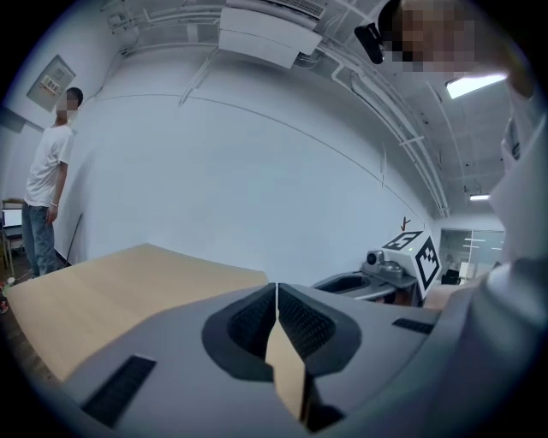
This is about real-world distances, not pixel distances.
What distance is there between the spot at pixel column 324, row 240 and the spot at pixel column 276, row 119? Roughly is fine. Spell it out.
One hundred twenty-five centimetres
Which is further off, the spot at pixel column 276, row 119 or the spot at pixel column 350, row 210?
The spot at pixel column 350, row 210
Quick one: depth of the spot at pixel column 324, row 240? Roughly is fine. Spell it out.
One hundred nineteen centimetres
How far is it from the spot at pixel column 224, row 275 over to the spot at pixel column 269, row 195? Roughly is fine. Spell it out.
Sixty-seven centimetres
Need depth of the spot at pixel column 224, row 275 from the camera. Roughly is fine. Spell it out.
Seventy-five centimetres
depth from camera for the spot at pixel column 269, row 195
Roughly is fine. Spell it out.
One hundred three centimetres
